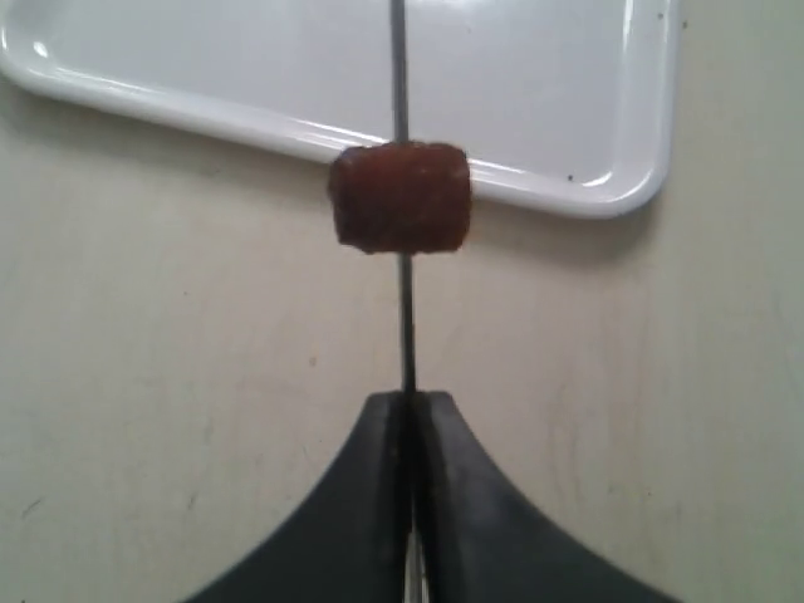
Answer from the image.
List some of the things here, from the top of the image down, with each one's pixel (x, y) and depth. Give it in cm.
- white tray: [558, 106]; 24.1 cm
- brown meat piece: [406, 197]; 9.0 cm

